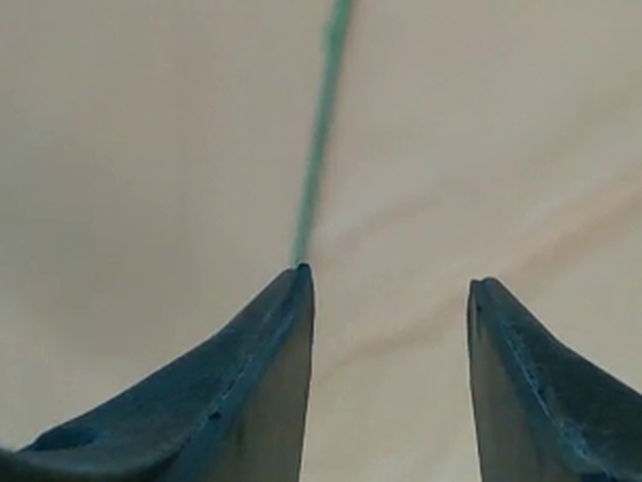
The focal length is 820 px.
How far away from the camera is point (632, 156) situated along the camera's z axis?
0.287 m

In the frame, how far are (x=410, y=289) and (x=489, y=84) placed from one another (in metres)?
0.090

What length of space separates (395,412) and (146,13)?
0.221m

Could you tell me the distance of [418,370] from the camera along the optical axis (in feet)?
1.106

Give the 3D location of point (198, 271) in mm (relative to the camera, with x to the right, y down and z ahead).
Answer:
(-57, 14, 393)

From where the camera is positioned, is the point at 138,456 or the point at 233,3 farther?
the point at 233,3

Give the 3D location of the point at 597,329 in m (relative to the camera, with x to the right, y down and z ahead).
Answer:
(0.103, 0.033, 0.298)

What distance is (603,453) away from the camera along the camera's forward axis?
0.069m

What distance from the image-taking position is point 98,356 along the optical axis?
0.428 metres

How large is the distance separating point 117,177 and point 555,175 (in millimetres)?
219

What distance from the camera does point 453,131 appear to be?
32.2 cm

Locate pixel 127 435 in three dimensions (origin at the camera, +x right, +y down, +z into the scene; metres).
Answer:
(-0.017, 0.018, 0.078)

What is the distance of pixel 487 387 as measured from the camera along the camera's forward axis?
11.3 cm

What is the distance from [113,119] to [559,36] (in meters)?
0.225

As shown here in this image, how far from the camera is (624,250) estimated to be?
29.1 cm

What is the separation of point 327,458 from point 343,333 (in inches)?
2.20

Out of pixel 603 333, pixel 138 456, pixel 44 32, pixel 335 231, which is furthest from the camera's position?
pixel 44 32

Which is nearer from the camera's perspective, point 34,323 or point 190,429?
point 190,429

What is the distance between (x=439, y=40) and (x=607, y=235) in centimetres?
10.2

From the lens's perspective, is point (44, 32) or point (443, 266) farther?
point (44, 32)

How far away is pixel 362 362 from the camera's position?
0.351 meters

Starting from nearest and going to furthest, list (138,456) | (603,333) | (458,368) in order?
(138,456) < (603,333) < (458,368)

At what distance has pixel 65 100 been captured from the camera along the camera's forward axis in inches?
16.86
